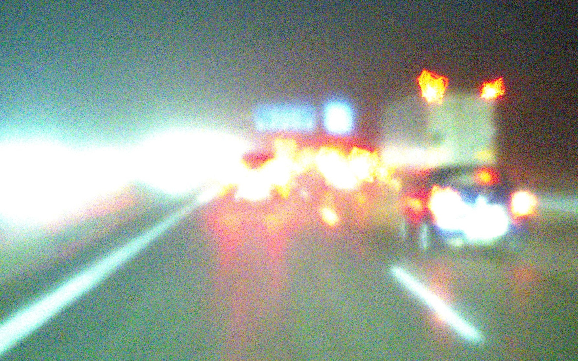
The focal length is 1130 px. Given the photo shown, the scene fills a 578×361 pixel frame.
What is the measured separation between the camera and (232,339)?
9.51m

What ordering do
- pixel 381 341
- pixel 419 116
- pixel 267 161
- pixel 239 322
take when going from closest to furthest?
pixel 381 341
pixel 239 322
pixel 267 161
pixel 419 116

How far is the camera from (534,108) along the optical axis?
4079 centimetres

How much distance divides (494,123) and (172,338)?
3262 cm

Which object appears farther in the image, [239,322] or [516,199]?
[516,199]

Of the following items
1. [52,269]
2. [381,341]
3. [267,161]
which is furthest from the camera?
[267,161]

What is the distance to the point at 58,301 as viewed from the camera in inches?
469

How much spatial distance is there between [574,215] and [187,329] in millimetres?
7787

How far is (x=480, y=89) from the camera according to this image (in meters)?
41.0

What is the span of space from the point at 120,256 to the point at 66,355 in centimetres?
833

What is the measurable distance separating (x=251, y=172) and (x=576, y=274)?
48.8ft

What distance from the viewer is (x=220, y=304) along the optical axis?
11.6 m

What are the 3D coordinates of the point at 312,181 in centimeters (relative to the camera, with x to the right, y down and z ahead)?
(61, 3, 2952)

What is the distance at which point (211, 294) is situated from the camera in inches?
494

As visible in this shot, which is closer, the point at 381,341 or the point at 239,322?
the point at 381,341

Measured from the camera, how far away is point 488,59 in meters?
40.9

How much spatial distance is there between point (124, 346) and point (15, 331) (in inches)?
52.1

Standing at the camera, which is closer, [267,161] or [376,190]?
[267,161]

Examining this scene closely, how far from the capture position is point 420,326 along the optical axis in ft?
34.7

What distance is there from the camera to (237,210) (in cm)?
2949

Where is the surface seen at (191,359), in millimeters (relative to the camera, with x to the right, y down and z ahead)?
(-752, 1365, 8642)

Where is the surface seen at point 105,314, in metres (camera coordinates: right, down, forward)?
(-1.79, 1.30, 10.96)

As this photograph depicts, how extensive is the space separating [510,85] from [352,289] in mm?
28935
